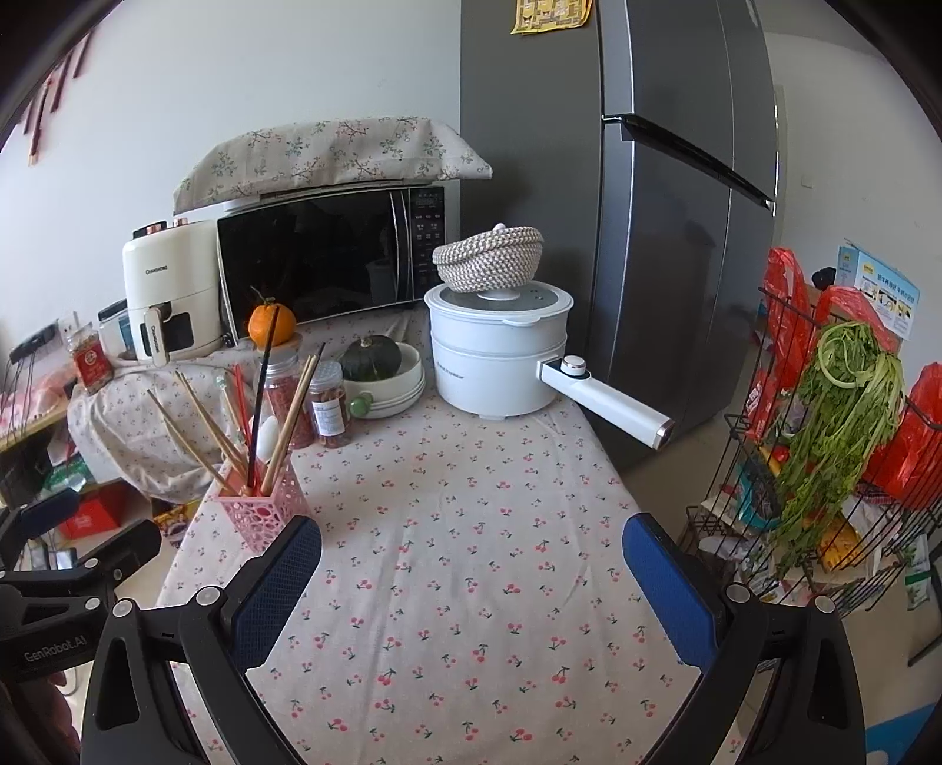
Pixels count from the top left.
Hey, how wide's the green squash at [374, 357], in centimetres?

10.1 cm

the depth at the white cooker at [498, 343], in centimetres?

49.1 cm

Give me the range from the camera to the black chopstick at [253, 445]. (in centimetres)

31.7 cm

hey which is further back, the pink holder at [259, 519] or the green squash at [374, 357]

the green squash

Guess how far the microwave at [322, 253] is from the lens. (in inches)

22.9 in

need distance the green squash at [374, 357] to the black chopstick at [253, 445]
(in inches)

10.7 in

